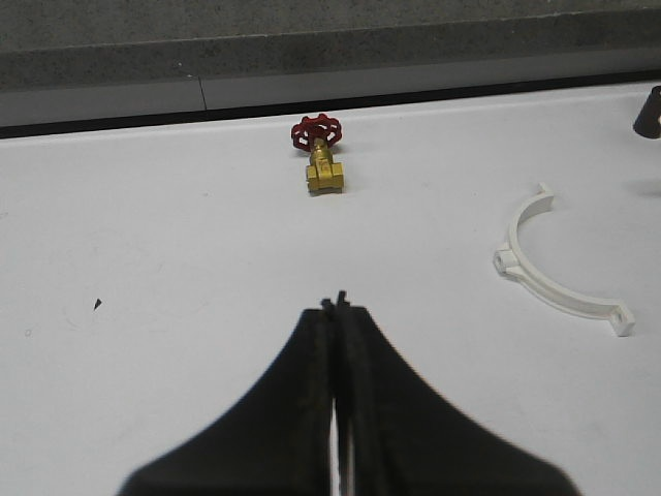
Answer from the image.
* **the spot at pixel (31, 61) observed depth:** 48.5 cm
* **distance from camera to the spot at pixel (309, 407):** 7.7 cm
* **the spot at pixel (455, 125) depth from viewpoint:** 55.5 cm
